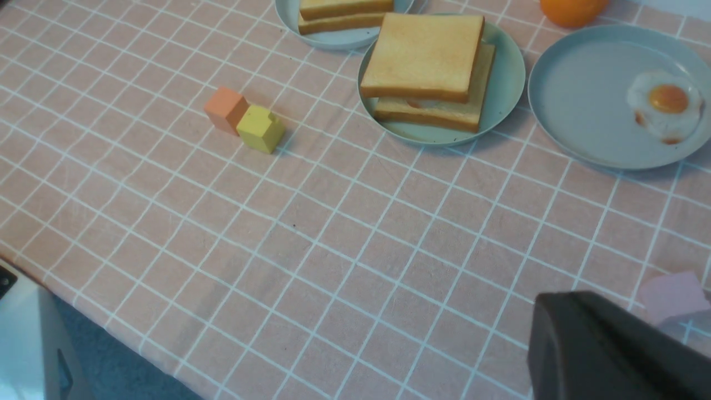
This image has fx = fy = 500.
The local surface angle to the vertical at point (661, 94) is 83°.
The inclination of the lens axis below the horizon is 61°.
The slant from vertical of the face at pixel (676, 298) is 89°.
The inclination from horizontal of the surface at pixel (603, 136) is 1°.
